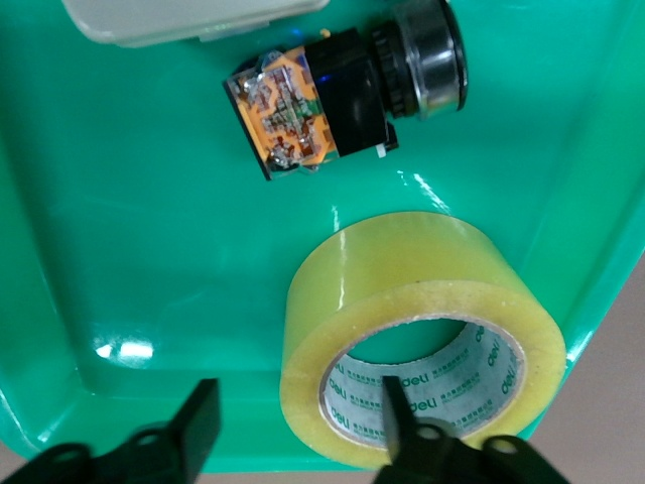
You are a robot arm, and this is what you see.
Q1. For alignment with the tape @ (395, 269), is a left correction of the hand required? Yes or no?
A1. no

Q2. What's the planar correction from the current tool axis to the green tray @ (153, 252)?
A2. left 0.063 m, then up 0.059 m

Q3. In the wrist camera's image, what's the vertical gap between the tape and the gripper's pointing direction?
A3. up 0.057 m

